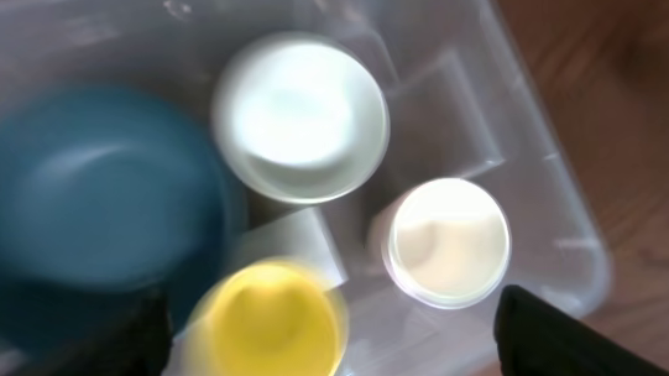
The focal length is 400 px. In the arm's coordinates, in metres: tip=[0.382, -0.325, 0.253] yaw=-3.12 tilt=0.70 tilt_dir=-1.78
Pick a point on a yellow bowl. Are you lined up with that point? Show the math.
Yellow bowl: pixel (267, 343)
Where the gripper would land if lowered vertically: (277, 278)
Offset right in the image: about -0.004 m
Offset up in the image: about -0.035 m
Image right, in the arm's axes = (cos(yaw), sin(yaw)) = (cos(-3.12), sin(-3.12)) = (-1.000, -0.022)
Image up, in the arm's axes = (-sin(yaw), cos(yaw)) = (0.022, -1.000)
Move = offset right * image right + offset up * image up = -0.004 * (-1.000, -0.022) + (-0.035) * (0.022, -1.000) = (0.003, 0.035) m
Goal = tip + move = (0.382, -0.325) + (0.003, 0.035) = (0.385, -0.290) m
Distance to move = sqrt(0.003^2 + 0.035^2) = 0.035 m
Lined up (within 0.02 m)? 0.035 >= 0.02, so no
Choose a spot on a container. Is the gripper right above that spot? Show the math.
Container: pixel (141, 19)
Where the gripper would land if lowered vertically: (277, 278)
Offset right in the image: about -0.093 m
Offset up in the image: about 0.161 m
Image right, in the arm's axes = (cos(yaw), sin(yaw)) = (cos(-3.12), sin(-3.12)) = (-1.000, -0.022)
Image up, in the arm's axes = (-sin(yaw), cos(yaw)) = (0.022, -1.000)
Move = offset right * image right + offset up * image up = -0.093 * (-1.000, -0.022) + 0.161 * (0.022, -1.000) = (0.097, -0.159) m
Goal = tip + move = (0.382, -0.325) + (0.097, -0.159) = (0.479, -0.484) m
Distance to move = sqrt(0.097^2 + (-0.159)^2) = 0.186 m
Lined up (within 0.02 m)? 0.186 >= 0.02, so no
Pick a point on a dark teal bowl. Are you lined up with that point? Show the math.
Dark teal bowl: pixel (97, 209)
Where the gripper would land if lowered vertically: (277, 278)
Offset right in the image: about -0.127 m
Offset up in the image: about 0.044 m
Image right, in the arm's axes = (cos(yaw), sin(yaw)) = (cos(-3.12), sin(-3.12)) = (-1.000, -0.022)
Image up, in the arm's axes = (-sin(yaw), cos(yaw)) = (0.022, -1.000)
Move = offset right * image right + offset up * image up = -0.127 * (-1.000, -0.022) + 0.044 * (0.022, -1.000) = (0.128, -0.041) m
Goal = tip + move = (0.382, -0.325) + (0.128, -0.041) = (0.510, -0.366) m
Distance to move = sqrt(0.128^2 + (-0.041)^2) = 0.134 m
Lined up (within 0.02 m)? 0.134 >= 0.02, so no
